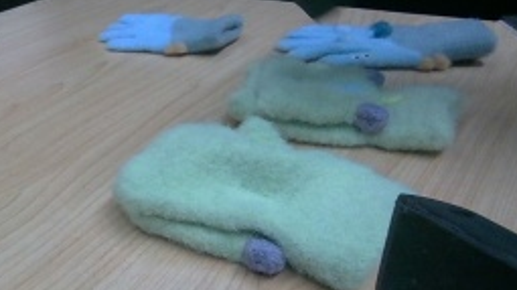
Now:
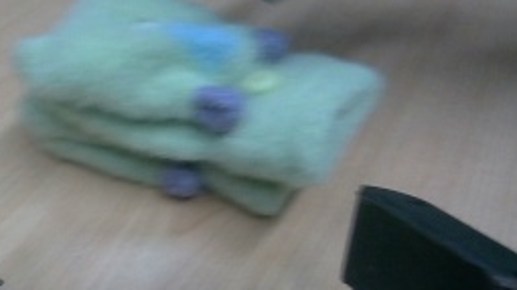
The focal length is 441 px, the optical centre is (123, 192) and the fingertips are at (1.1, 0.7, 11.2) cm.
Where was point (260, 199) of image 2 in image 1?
[343, 276]
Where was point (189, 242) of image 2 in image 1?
out of view
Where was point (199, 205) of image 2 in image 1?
[283, 280]
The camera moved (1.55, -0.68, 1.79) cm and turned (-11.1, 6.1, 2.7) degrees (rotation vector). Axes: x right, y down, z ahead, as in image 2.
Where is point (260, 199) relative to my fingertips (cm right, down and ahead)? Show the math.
Same point in image 1: (343, 276)
Lens distortion: small
Corrected for the turn = (343, 276) rotated by (11.1, -6.1, -2.7) degrees = (286, 179)
Shift in x = 286 - 260 = 26 px
Pixels from centre = 286 - 123 = 163 px
Depth = (focal length * move right - pixels from centre * move ahead) / shift = (441 * 1.55 - 163 * 1.79) / 26 = (683.55 - 291.77) / 26 = 391.78 / 26 = 15.1 cm
Right of the camera = (x - centre x) * depth / focal length = (260 - 123) * 15.1 / 441 = 4.7 cm
Down from the camera = (y - centre y) * depth / focal length = (199 - 192) * 15.1 / 441 = 0.2 cm
From the fingertips = (right, down, depth) - fingertips = (4.7, 0.2, 15.1) - (1.1, 0.7, 11.2) = (3.6, -0.5, 3.9) cm
Would closing now pinch that exact spot? no
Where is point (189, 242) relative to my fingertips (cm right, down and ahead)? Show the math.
Same point in image 1: out of view, so can't triangulate
Estimated depth ≈ 14.4 cm
Right of the camera = (x - centre x) * depth / focal length = (189 - 123) * 14.4 / 441 = 2.2 cm
Down from the camera = (y - centre y) * depth / focal length = (242 - 192) * 14.4 / 441 = 1.6 cm
From the fingertips = (right, down, depth) - fingertips = (2.2, 1.6, 14.4) - (1.1, 0.7, 11.2) = (1.1, 0.9, 3.2) cm
Would closing now pinch that exact spot? no
